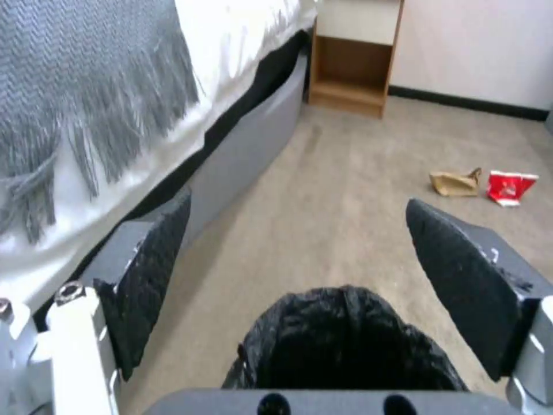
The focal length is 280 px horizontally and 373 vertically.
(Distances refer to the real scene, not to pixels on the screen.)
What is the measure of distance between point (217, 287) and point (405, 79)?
149.0 cm

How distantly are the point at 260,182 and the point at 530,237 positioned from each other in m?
0.896

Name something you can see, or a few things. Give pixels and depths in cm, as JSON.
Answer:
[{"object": "black bag", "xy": [340, 339], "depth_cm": 34.9}]

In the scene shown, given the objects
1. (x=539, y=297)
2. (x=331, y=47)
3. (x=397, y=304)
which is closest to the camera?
(x=539, y=297)

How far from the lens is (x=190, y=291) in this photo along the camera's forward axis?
705 millimetres

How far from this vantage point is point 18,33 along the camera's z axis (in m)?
0.257

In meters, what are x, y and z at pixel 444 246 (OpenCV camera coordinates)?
(0.066, 0.011, 0.109)

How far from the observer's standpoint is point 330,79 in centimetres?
162.0

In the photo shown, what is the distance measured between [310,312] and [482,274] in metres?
0.256

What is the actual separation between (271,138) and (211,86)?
20.41 inches

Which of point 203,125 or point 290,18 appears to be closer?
point 203,125

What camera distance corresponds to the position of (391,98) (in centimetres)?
166.1

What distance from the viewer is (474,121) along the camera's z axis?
1486 millimetres

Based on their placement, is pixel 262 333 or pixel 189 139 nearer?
pixel 262 333

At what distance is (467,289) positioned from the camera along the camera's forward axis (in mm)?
99

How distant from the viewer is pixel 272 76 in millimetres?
1094

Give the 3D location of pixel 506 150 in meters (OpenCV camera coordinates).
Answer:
(1.058, -0.198, 1.279)

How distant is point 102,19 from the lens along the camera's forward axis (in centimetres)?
33.1
